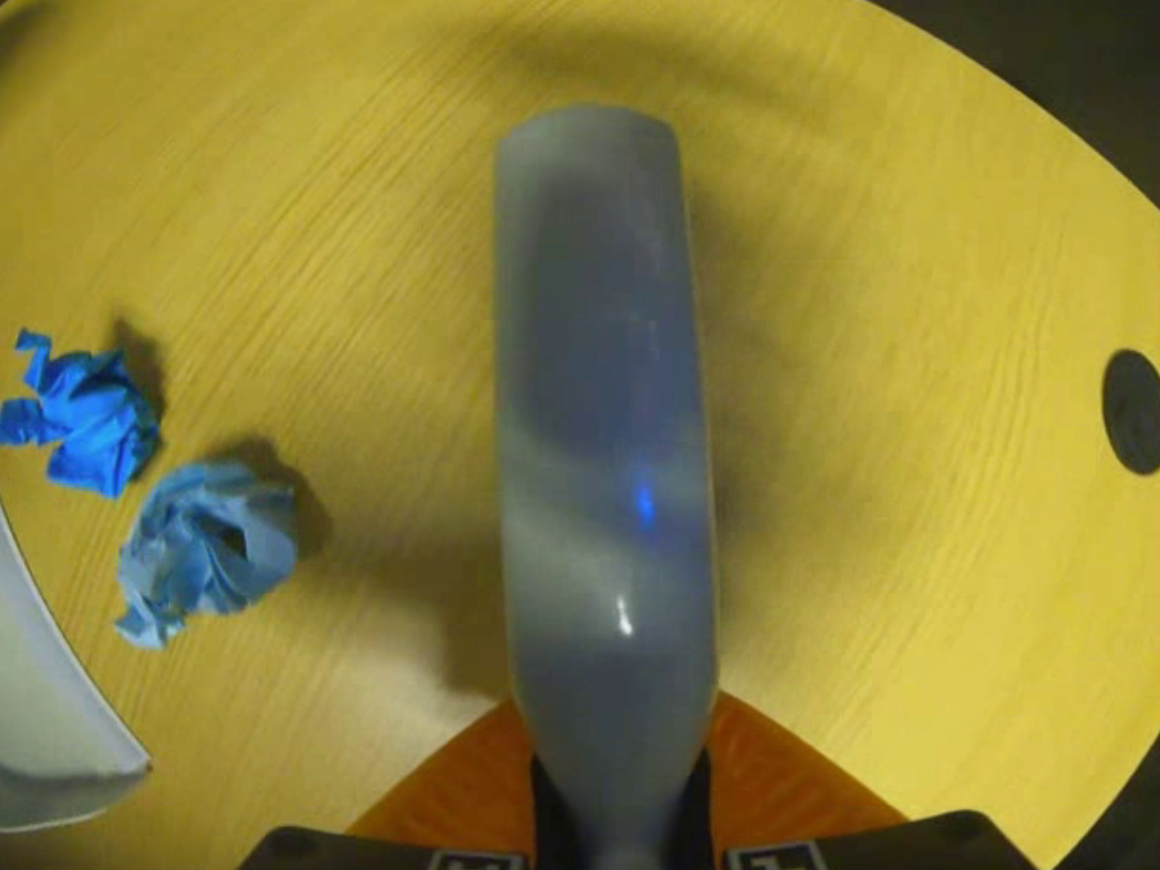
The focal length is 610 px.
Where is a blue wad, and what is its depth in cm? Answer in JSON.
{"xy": [82, 416], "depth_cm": 13.0}
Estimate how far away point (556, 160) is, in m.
0.096
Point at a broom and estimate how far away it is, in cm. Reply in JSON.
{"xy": [603, 503], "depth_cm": 9.1}
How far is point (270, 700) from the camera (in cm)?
16.2
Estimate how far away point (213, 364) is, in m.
0.165
